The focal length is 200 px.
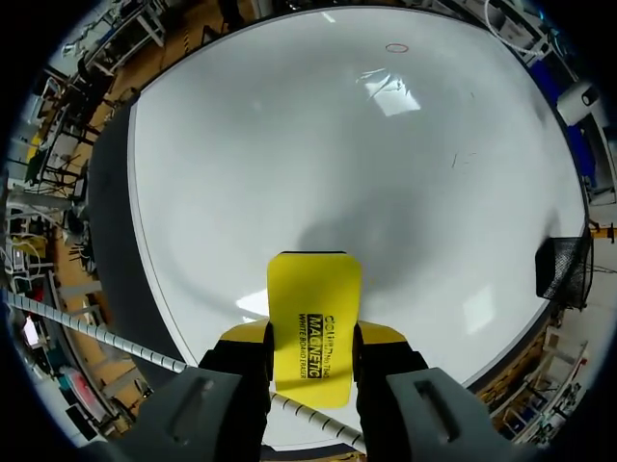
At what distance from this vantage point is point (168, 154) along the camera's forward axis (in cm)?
16.9

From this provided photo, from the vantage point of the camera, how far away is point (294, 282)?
3.64 inches

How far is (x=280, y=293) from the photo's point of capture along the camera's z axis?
93mm

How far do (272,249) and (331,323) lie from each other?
0.088m

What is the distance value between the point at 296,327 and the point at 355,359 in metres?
0.032

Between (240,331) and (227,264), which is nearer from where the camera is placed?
(240,331)

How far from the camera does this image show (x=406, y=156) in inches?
6.23

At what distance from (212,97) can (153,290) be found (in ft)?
0.736

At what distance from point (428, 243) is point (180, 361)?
29.0 cm

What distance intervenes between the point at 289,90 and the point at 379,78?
9.7cm

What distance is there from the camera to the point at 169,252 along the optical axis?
0.546ft

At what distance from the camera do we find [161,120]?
0.563ft

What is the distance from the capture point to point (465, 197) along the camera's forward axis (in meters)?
0.155

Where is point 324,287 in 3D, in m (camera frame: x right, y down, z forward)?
(0.005, 0.024, 0.092)

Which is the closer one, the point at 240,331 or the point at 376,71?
the point at 240,331

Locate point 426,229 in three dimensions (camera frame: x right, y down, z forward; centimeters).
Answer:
(9.7, -0.5, 15.6)

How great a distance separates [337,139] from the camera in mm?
161

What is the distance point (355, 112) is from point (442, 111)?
0.342 ft

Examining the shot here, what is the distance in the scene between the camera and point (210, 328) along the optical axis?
0.163m

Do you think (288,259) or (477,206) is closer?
(288,259)

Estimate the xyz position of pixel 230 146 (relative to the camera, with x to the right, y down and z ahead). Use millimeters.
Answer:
(-77, -83, 165)
